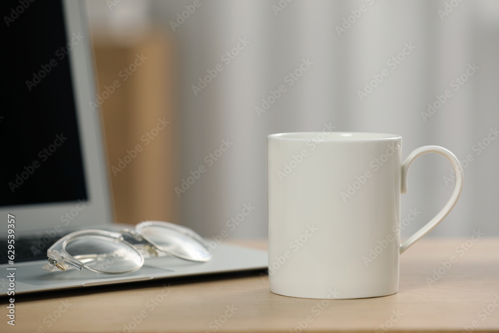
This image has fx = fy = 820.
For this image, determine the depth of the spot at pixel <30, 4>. 687 mm
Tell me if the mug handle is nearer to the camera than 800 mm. yes
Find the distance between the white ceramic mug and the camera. 482 mm
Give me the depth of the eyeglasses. 527 mm
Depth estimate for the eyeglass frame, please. 503 mm
